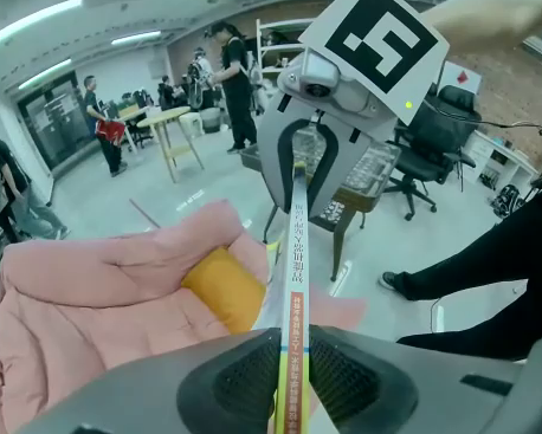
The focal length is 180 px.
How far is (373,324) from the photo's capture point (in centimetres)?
79.1

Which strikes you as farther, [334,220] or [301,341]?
[334,220]

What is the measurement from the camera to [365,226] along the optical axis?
133.2 cm

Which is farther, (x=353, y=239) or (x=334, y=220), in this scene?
(x=353, y=239)

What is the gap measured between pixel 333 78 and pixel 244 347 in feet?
0.536

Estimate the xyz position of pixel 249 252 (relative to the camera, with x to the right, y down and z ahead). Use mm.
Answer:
(-83, 131, 660)

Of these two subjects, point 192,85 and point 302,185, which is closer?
point 302,185

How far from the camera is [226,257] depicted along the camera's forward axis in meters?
0.596

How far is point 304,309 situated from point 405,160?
5.493ft

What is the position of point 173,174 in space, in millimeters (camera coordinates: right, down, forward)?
(-1183, -529, 2072)

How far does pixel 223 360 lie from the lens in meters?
0.060

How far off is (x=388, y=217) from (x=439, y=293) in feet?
2.938

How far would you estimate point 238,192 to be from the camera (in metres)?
1.826

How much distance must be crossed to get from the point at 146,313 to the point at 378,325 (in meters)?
1.084

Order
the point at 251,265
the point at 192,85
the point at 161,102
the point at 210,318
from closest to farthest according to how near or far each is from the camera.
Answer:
the point at 210,318
the point at 251,265
the point at 192,85
the point at 161,102

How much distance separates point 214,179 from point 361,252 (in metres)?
1.724

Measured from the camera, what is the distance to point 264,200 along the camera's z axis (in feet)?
5.516

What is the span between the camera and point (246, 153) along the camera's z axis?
84.6 centimetres

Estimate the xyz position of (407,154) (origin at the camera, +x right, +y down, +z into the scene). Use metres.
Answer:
(1.217, -0.609, 1.332)

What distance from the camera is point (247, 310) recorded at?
45.8 cm

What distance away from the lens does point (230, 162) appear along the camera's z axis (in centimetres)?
234.8

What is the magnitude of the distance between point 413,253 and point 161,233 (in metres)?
1.560

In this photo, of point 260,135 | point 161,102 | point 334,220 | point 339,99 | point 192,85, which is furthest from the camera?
point 161,102
